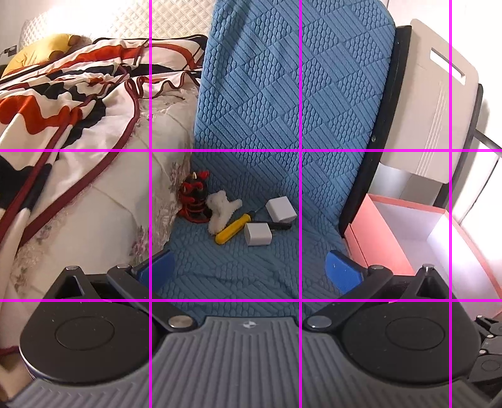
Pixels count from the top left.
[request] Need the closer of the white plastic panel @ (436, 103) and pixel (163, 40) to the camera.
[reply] the white plastic panel @ (436, 103)
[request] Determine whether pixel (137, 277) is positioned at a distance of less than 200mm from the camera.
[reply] yes
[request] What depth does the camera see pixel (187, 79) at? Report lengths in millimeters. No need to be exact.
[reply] 638mm
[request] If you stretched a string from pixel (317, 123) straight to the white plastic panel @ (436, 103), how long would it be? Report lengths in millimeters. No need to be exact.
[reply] 298mm
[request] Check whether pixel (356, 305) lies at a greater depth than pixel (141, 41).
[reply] no
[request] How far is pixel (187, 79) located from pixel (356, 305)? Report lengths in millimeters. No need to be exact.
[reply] 733mm
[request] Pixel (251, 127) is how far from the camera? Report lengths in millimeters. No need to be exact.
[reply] 450mm
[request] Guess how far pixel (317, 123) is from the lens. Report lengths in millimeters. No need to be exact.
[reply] 438mm
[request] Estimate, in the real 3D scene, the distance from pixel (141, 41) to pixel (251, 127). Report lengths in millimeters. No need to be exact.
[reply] 872mm
